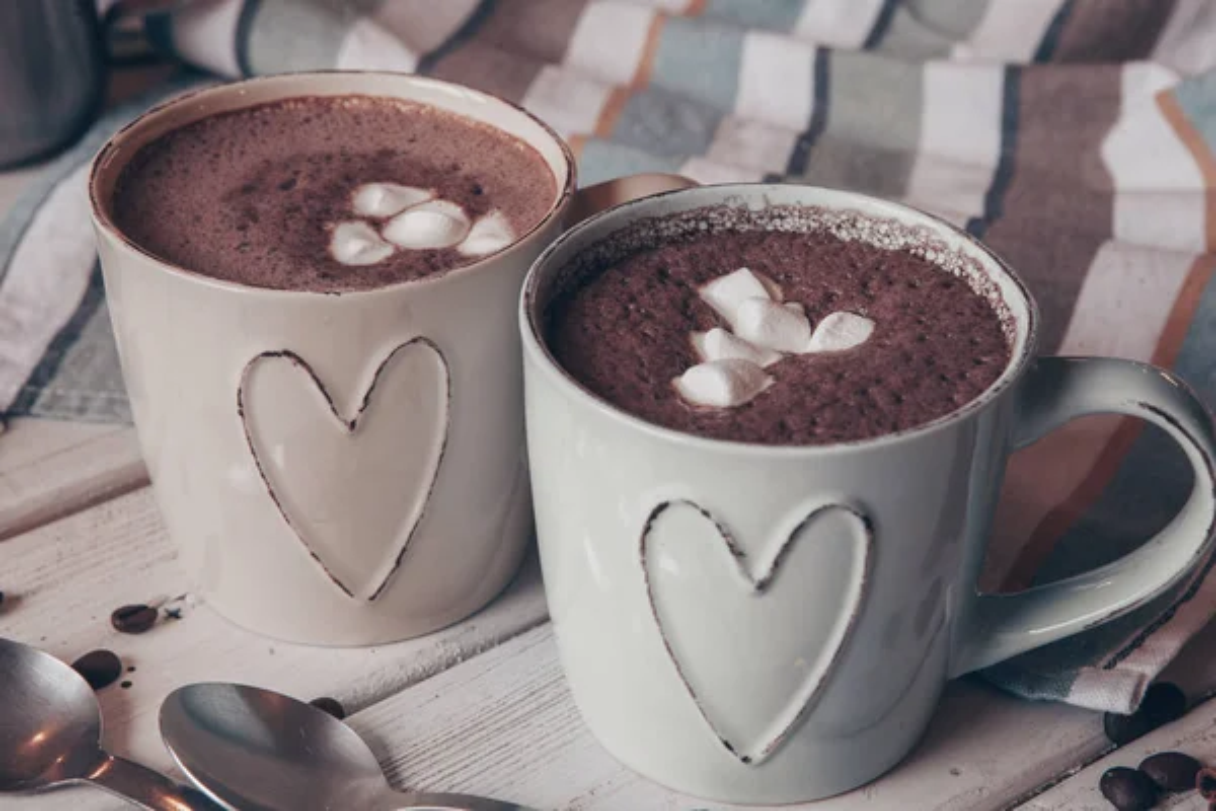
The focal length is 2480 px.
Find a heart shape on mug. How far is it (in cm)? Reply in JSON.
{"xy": [754, 615], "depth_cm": 42.7}
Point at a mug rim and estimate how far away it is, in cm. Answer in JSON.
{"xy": [738, 447], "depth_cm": 40.8}
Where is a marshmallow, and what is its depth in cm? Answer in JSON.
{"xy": [722, 384], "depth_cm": 42.8}
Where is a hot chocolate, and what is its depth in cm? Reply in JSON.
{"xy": [777, 331], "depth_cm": 44.8}
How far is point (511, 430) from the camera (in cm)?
47.9
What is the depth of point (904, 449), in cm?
41.1
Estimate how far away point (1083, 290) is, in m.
0.588
